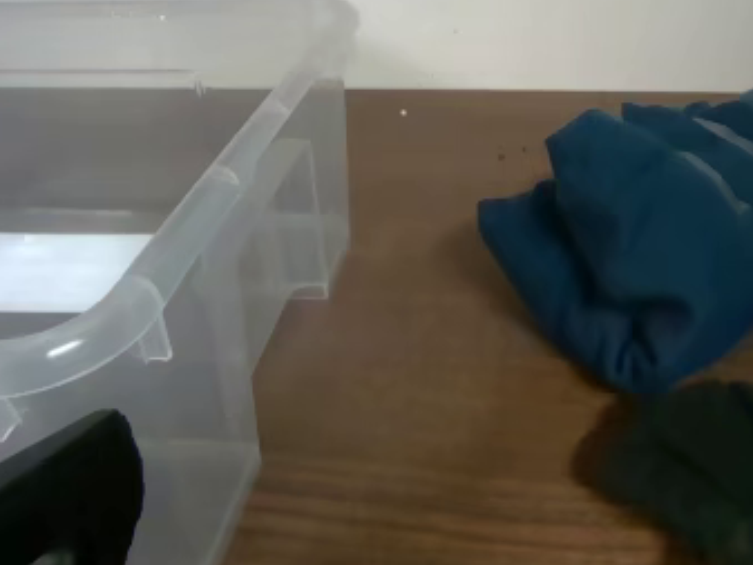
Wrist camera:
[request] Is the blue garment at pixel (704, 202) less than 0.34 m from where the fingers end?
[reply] yes
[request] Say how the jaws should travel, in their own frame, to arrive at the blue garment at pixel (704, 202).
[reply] 0.092 m right, 0.062 m down, 0.203 m forward
